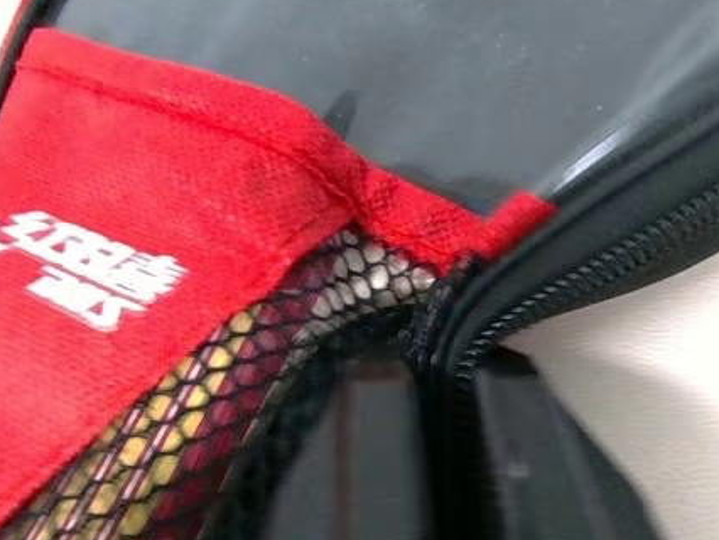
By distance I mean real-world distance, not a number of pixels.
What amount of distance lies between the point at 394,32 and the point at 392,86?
0.039ft

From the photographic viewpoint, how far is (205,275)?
93 mm

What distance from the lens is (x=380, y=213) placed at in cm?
9.8

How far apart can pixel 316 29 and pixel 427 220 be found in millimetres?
45

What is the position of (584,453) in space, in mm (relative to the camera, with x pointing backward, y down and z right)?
(-67, 19, 23)

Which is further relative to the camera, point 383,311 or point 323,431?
point 383,311

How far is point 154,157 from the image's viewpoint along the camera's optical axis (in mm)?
111

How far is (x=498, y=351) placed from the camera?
0.084 meters

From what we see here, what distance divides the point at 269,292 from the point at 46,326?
0.111 feet

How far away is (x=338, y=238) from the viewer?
0.321ft

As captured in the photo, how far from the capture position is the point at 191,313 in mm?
89

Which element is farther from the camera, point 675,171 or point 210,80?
point 210,80

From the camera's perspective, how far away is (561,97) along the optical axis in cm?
10.2

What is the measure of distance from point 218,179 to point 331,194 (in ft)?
0.056

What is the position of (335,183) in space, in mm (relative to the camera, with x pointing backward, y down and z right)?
(-100, -13, -4)

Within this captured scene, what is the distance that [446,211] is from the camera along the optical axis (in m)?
0.095

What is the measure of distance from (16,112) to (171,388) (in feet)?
0.258

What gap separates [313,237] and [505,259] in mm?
28

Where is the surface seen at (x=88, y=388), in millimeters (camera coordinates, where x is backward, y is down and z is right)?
(-85, 15, -35)

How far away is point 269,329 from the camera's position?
9.1 cm

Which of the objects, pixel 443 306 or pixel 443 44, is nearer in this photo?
pixel 443 306
